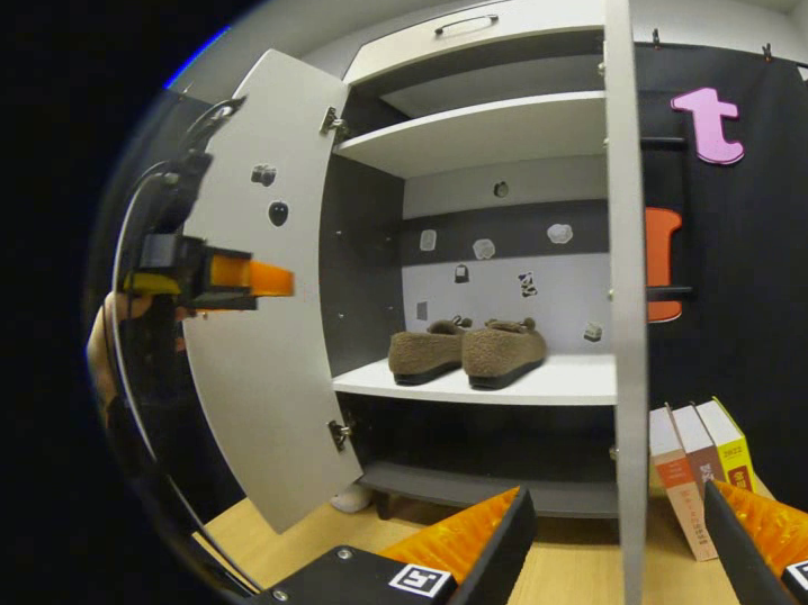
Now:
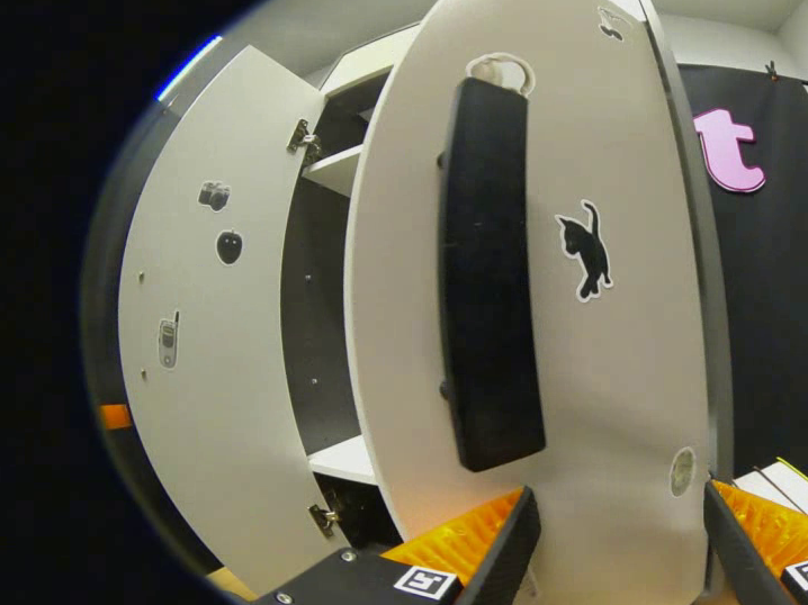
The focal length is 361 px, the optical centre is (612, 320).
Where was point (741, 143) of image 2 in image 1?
[724, 119]
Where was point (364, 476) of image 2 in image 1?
[379, 390]
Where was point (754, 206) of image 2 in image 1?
[730, 177]
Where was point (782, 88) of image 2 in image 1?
[775, 69]
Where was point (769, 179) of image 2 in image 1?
[747, 153]
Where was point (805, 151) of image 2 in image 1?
[788, 129]
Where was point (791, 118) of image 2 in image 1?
[779, 98]
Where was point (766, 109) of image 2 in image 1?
[756, 89]
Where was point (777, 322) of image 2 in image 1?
[739, 282]
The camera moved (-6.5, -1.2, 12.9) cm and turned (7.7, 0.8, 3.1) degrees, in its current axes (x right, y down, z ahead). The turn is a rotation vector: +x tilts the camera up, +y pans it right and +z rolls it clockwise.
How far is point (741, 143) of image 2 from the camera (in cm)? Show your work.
Match in image 1: (724, 119)
Lens distortion: too large to triangulate
Depth ≈ 81.5 cm
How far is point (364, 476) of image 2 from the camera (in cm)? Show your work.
Match in image 1: (379, 390)
Lens distortion: too large to triangulate
Depth ≈ 33.4 cm
